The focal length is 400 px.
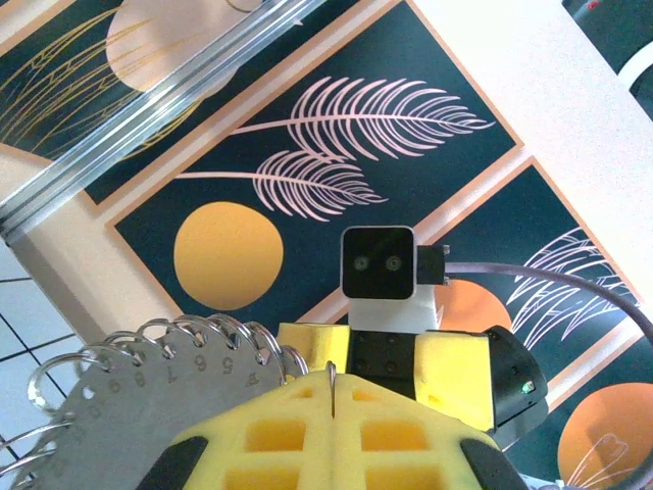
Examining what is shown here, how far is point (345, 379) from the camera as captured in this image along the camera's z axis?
0.282 ft

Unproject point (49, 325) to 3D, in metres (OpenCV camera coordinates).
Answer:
(-0.368, 0.104, 0.535)

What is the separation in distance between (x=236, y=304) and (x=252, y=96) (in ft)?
1.127

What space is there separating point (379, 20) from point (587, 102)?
377mm

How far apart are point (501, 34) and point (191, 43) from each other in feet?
1.649

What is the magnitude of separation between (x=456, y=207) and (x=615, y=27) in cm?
188.7

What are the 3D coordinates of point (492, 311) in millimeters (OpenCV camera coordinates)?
(282, 108, 676)

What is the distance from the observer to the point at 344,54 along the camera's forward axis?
2.181 feet

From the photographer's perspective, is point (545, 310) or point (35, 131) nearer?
point (35, 131)

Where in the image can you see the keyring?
[154,392]

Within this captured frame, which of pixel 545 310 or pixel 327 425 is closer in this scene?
pixel 327 425

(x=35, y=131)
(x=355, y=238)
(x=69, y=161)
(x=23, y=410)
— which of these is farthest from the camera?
(x=69, y=161)

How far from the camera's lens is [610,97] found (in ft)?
2.217

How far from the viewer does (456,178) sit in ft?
2.205

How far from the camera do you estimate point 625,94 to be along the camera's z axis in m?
0.676

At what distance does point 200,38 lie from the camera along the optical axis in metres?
0.599

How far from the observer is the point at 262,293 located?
0.666 meters

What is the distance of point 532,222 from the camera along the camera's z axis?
67.6cm
